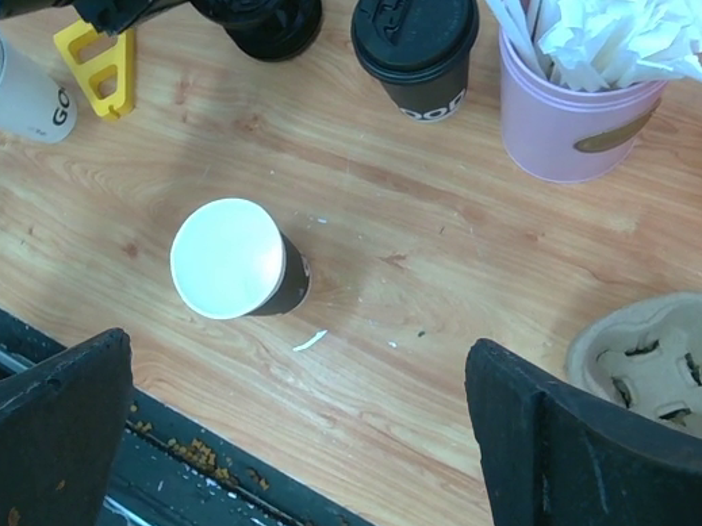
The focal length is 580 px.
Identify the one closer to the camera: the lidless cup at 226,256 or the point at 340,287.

lidless cup at 226,256

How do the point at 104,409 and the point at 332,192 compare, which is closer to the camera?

point at 104,409

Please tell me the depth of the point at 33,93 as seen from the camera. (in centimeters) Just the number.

54.5

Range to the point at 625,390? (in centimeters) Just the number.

39.8

